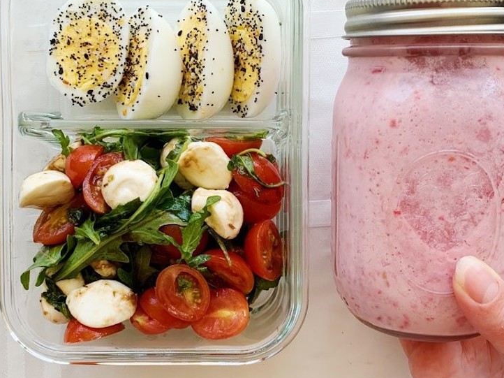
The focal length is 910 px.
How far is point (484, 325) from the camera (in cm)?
36.8
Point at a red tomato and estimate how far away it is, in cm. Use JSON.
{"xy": [97, 181], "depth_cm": 39.7}
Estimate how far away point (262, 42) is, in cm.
40.3
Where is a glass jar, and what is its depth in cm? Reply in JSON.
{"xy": [429, 156], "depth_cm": 35.9}
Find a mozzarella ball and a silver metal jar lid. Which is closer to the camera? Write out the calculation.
Mozzarella ball: at (102, 303), depth ≈ 39.2 cm
Silver metal jar lid: at (438, 15), depth ≈ 34.8 cm
Comparison: 34.8 < 39.2
Closer: silver metal jar lid
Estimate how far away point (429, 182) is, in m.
0.362
